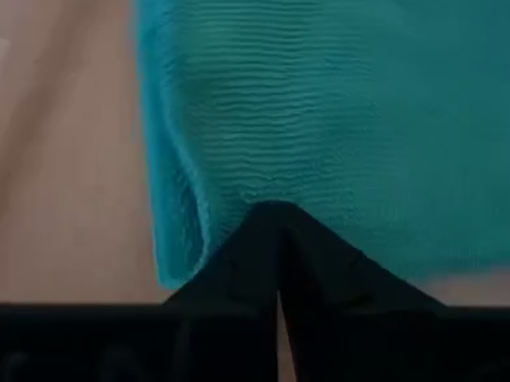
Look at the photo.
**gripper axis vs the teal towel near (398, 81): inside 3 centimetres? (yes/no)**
No.

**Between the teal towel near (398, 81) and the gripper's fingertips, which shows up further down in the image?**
The gripper's fingertips.

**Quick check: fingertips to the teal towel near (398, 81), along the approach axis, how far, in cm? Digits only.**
2.6

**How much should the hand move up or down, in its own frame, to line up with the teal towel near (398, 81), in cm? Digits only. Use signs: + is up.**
3.3

